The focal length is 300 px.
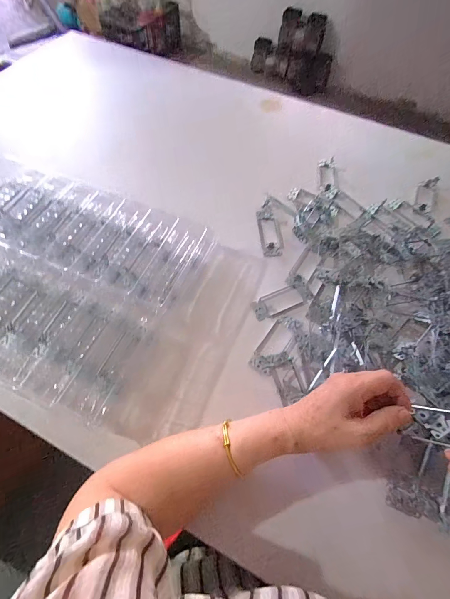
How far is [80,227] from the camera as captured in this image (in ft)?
1.70

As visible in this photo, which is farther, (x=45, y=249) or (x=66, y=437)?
(x=45, y=249)

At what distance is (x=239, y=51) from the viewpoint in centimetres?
225.7

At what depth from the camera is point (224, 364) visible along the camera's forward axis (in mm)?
460

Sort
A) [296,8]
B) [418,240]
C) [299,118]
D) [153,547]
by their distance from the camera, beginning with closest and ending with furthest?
[153,547], [418,240], [299,118], [296,8]

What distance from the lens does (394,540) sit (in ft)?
1.18

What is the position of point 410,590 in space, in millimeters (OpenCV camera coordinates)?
(208, 327, 337)

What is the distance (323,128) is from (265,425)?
71.2 cm

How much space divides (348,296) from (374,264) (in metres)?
0.10

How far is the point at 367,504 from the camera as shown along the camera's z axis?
0.38m

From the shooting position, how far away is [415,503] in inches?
14.52

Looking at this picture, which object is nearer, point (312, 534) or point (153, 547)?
point (153, 547)

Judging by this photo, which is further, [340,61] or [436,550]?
[340,61]

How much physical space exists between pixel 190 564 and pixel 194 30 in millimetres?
2931

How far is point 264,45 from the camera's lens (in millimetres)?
2126

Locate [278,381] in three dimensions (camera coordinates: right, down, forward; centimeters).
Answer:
(8.0, 12.2, 44.4)

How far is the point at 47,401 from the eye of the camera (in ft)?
1.29

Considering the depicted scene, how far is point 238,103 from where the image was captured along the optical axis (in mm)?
730

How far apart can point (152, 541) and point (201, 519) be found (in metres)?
0.12

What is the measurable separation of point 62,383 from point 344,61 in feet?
8.76

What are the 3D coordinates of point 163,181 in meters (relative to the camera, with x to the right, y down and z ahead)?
(-0.166, -0.319, 0.814)

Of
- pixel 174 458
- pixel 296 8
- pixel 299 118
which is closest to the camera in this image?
pixel 174 458

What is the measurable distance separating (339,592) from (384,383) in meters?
0.24
